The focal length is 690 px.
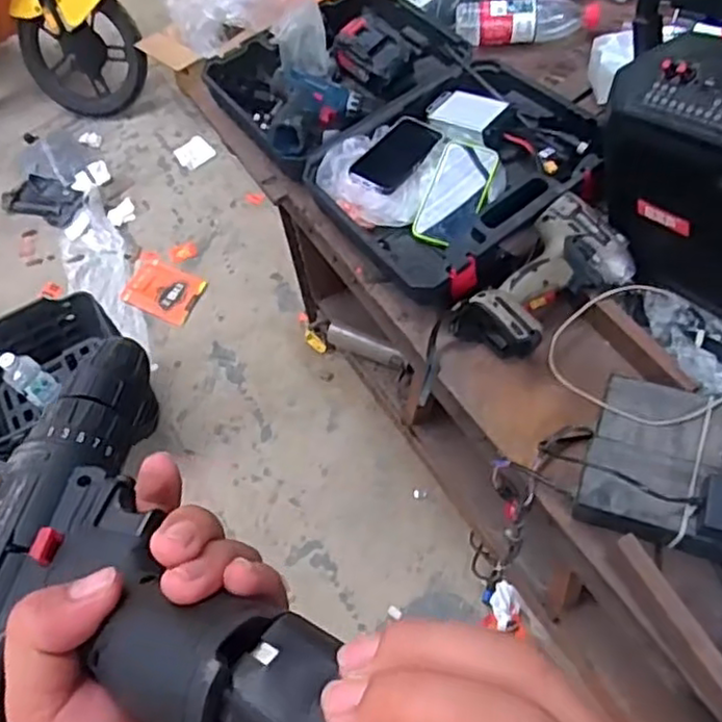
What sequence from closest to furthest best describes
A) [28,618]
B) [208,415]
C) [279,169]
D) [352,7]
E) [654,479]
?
[28,618] < [654,479] < [279,169] < [352,7] < [208,415]

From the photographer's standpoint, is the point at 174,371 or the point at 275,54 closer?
the point at 275,54

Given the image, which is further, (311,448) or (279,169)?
(311,448)

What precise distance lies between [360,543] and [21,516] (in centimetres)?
122.4

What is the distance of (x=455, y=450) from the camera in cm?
128.9

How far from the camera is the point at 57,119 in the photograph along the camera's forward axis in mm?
2152

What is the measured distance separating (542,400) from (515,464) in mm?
81

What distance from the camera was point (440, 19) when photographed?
114.4 centimetres

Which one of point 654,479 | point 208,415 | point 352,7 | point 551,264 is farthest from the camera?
point 208,415

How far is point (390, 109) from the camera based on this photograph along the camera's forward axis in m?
0.99

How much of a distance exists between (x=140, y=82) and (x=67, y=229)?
0.54m

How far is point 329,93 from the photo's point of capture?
1.01 m

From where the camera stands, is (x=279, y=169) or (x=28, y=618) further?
(x=279, y=169)

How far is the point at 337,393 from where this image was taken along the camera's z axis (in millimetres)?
1640

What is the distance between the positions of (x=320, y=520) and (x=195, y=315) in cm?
65.2

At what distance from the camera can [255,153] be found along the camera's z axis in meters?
1.05

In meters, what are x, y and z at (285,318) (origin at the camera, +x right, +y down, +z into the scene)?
(-0.191, -0.107, 1.748)

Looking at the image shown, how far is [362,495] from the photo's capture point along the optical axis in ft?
4.90

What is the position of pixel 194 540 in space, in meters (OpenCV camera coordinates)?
(-0.058, 0.062, 0.239)

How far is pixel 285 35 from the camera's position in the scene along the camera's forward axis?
1077mm

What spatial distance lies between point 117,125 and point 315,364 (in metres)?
1.10

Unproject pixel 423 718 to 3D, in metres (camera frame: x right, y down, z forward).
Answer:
(0.014, 0.082, 0.158)

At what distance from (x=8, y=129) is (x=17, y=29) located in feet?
0.97
